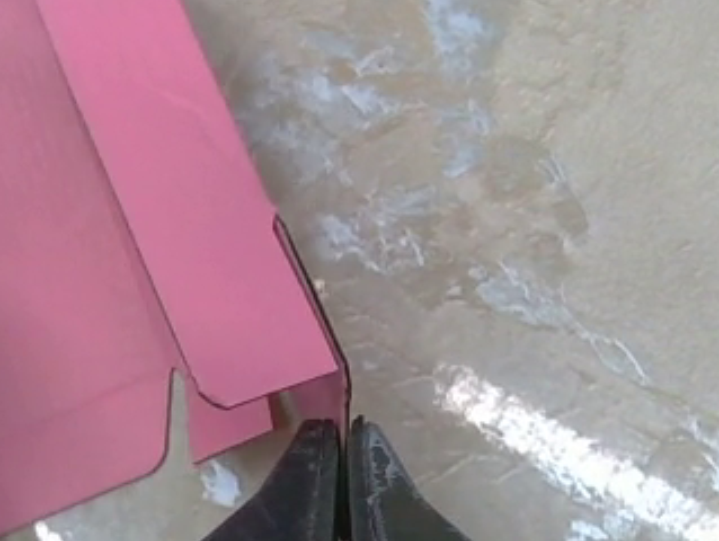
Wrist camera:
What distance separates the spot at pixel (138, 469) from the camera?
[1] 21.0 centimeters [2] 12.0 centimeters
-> 1
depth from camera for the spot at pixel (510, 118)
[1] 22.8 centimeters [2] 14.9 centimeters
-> 1
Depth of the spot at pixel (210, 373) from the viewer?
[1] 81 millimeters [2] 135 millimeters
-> 2
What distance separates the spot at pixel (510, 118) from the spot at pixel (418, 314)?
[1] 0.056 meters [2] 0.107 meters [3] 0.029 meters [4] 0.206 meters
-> 1
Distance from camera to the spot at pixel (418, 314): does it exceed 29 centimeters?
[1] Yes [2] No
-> 2
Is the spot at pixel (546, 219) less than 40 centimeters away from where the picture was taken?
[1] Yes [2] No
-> 1
